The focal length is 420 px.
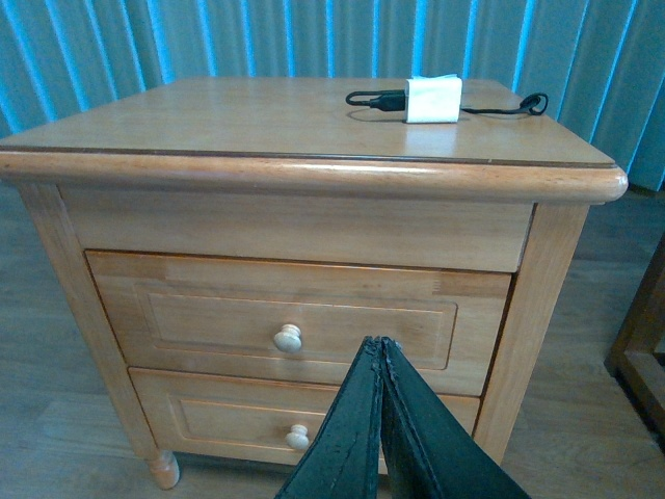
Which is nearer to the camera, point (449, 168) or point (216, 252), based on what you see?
point (449, 168)

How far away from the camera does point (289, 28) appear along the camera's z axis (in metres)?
1.236

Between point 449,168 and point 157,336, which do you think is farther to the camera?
point 157,336

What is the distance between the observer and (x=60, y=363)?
31.95 inches

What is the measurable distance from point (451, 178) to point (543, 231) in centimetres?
8.7

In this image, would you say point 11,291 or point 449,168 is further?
point 11,291

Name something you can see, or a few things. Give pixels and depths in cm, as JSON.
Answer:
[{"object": "drawer", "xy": [296, 317], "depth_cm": 37.6}]

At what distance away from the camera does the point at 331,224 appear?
1.047 feet

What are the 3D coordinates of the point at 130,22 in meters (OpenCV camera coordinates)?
(-0.591, -0.678, 1.195)

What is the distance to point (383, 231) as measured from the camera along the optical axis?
31.8cm

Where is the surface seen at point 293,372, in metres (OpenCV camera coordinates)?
(-0.040, 0.119, 0.416)

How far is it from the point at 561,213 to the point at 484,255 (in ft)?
0.200

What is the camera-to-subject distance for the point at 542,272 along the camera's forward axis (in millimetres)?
325

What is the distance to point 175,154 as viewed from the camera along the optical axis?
0.305 m

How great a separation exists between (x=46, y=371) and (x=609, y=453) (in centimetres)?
100.0

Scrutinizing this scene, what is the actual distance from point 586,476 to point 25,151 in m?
0.787

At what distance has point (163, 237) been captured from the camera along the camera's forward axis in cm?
34.7

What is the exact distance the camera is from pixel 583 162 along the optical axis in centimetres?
27.9
